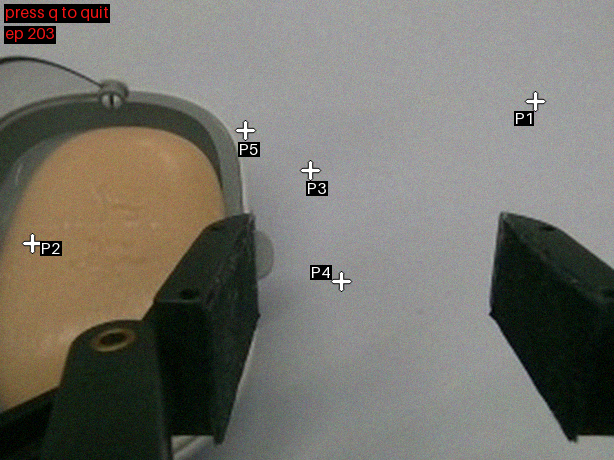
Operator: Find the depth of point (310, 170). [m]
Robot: 0.216 meters
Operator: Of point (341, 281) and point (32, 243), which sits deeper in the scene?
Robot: point (341, 281)
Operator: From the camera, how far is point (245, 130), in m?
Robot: 0.227 meters
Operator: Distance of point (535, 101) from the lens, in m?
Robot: 0.243 meters
